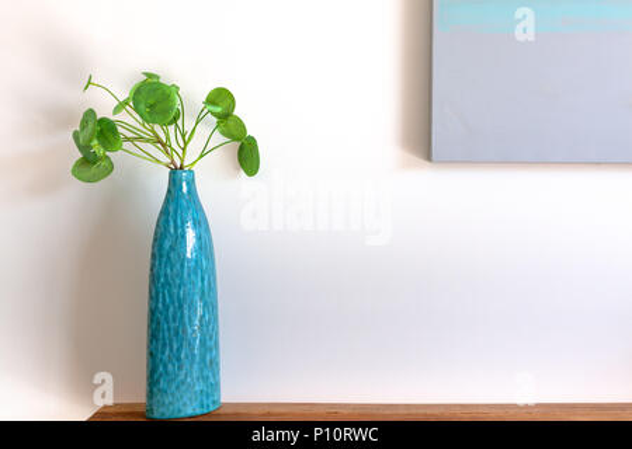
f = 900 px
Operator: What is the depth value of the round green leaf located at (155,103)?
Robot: 105.8 cm
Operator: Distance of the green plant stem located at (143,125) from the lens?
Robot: 112.0 cm
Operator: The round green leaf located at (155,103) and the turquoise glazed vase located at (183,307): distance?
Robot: 24.5 cm
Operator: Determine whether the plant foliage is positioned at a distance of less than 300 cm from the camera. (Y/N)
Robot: Y
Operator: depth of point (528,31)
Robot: 115.0 cm
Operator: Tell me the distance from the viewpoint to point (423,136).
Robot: 117.7 cm
